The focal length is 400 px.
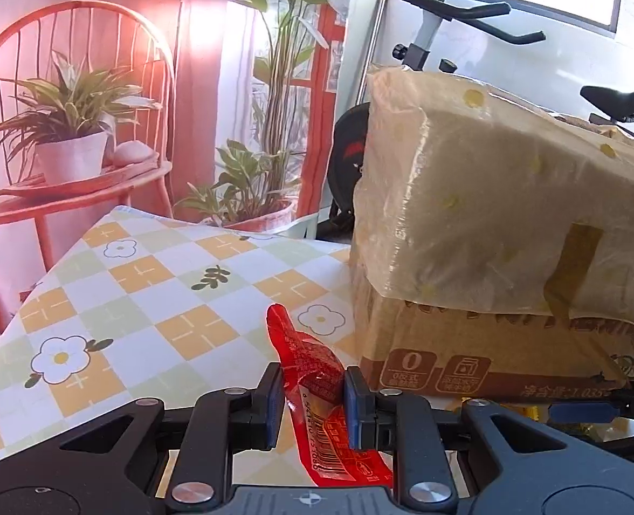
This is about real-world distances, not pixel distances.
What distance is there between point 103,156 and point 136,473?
731mm

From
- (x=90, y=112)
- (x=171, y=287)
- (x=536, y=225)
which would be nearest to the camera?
(x=536, y=225)

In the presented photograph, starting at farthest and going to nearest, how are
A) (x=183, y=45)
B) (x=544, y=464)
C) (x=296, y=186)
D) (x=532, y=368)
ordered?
(x=296, y=186), (x=183, y=45), (x=532, y=368), (x=544, y=464)

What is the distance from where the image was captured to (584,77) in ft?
3.157

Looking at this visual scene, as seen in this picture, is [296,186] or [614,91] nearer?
[614,91]

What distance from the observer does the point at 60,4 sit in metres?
0.457

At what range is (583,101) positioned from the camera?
3.250ft

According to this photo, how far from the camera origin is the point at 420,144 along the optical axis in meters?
0.202

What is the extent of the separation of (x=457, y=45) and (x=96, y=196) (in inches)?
49.55

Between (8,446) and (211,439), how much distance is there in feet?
0.818

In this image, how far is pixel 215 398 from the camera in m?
0.096

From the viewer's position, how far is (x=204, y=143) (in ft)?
2.720

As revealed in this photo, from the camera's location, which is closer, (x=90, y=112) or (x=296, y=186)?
(x=90, y=112)

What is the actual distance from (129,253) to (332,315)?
23.7 cm

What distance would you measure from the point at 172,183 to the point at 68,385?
621mm

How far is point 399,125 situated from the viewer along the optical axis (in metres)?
0.222

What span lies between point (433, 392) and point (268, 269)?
216 millimetres

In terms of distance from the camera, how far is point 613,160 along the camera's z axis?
18.0 centimetres

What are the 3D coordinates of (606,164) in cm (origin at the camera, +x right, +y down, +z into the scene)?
(16.4, -5.5, 18.2)

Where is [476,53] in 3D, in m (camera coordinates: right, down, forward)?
(0.561, -0.722, 1.213)

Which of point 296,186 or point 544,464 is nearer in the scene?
point 544,464

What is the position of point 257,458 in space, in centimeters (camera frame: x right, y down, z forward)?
(-3.9, 13.1, 23.9)

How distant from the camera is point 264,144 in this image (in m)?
0.959
